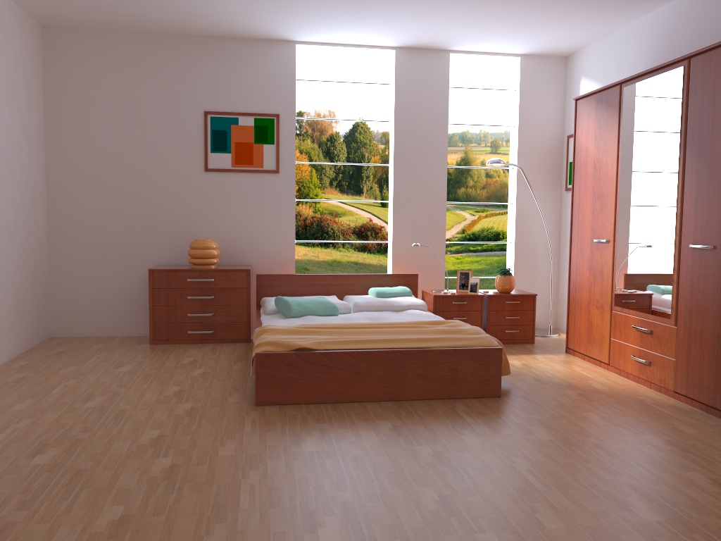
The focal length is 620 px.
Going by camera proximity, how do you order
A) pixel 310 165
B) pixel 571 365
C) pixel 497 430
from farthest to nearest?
pixel 310 165
pixel 571 365
pixel 497 430

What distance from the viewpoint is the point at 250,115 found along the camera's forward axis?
546 centimetres

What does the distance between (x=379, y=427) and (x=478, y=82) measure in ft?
18.6

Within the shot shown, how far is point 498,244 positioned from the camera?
25.5 feet

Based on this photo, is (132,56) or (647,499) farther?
(132,56)

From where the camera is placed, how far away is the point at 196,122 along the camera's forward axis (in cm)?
540

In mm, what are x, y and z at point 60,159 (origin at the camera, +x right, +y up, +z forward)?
(-2523, 932, 5246)

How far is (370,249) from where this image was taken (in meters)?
7.85

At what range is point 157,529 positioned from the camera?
2060 millimetres

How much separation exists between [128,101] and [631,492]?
476cm

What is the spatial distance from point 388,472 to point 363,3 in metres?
3.38

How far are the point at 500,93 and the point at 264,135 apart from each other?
3.49m

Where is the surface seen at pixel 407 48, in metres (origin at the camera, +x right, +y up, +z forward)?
(0.42, 2.00, 5.64)

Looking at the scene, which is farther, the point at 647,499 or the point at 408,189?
the point at 408,189

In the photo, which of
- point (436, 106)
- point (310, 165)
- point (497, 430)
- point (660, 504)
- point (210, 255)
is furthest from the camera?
point (310, 165)

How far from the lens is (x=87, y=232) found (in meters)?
5.32

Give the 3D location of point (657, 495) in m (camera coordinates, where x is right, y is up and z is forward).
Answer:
(1.12, -0.85, 2.36)

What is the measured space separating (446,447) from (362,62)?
19.3 feet

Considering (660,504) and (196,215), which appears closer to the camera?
(660,504)

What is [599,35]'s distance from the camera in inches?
205

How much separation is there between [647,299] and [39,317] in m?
4.57

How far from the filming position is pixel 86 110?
17.2 feet

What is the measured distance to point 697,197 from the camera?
3484 millimetres
